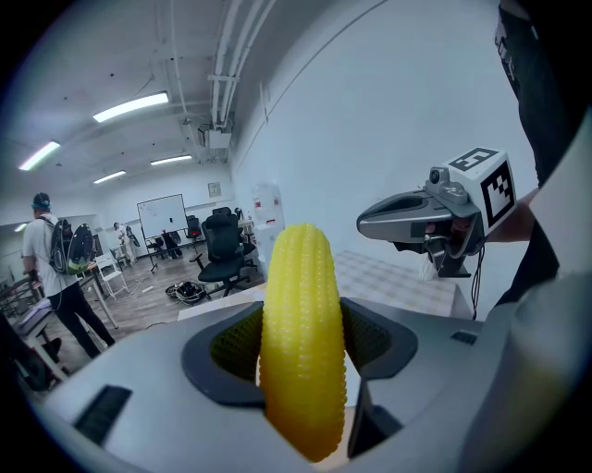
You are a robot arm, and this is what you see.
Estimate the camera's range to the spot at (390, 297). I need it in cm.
39.3
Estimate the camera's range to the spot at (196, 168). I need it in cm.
407.6
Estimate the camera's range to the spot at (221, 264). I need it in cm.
165.3
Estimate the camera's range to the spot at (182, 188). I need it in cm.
393.1
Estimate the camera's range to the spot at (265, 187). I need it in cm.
149.4
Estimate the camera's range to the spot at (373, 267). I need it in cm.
59.2
